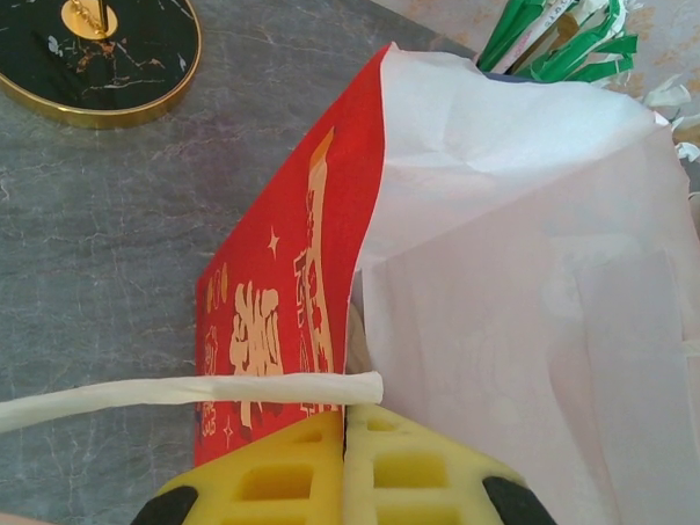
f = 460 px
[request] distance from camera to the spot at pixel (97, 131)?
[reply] About 32.8 cm.
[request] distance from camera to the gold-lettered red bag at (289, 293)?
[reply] About 13.8 cm.
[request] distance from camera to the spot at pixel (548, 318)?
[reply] About 18.1 cm.
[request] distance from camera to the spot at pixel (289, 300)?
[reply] About 13.8 cm.
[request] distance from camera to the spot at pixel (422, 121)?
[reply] About 14.4 cm.
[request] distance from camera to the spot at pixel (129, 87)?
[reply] About 32.7 cm.
